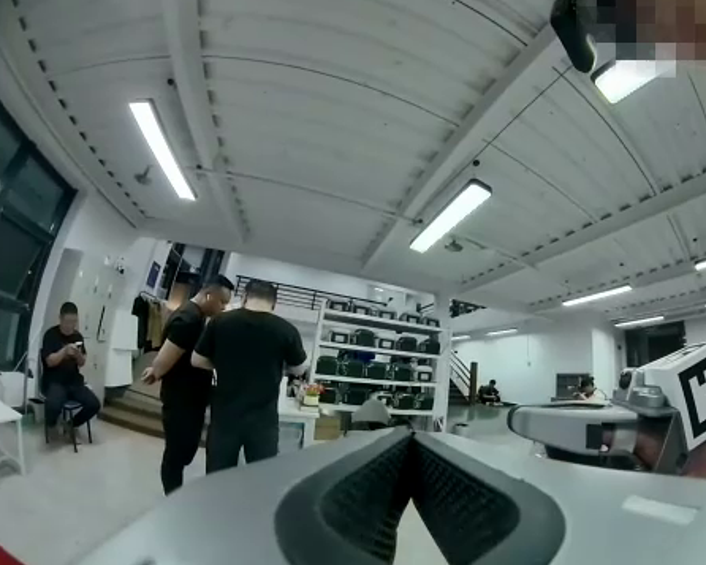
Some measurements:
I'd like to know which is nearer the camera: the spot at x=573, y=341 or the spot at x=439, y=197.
The spot at x=439, y=197.

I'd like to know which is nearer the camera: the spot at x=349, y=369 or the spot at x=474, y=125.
The spot at x=474, y=125.

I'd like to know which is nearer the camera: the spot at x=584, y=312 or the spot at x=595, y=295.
The spot at x=595, y=295.

